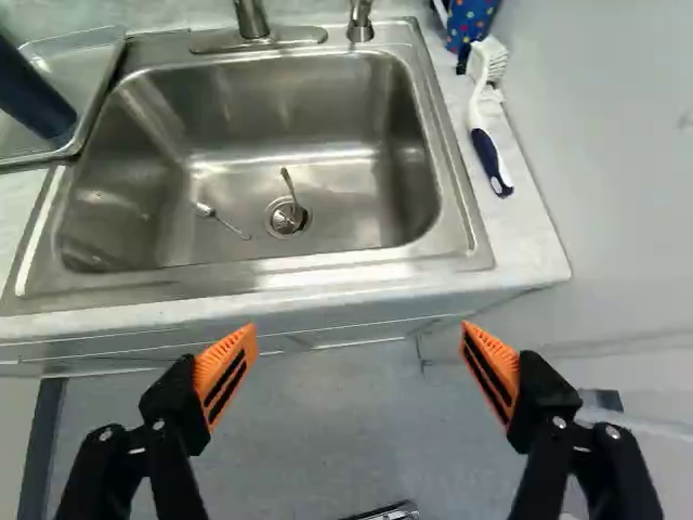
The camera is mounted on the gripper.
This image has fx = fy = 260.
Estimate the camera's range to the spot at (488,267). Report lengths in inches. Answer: ~12.7 inches
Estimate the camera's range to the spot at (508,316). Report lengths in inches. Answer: ~18.0 inches
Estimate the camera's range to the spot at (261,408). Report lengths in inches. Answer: ~41.5 inches
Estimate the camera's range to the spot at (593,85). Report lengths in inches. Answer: ~10.4 inches
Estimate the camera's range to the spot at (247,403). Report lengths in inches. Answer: ~41.7 inches
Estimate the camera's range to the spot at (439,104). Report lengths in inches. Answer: ~16.5 inches
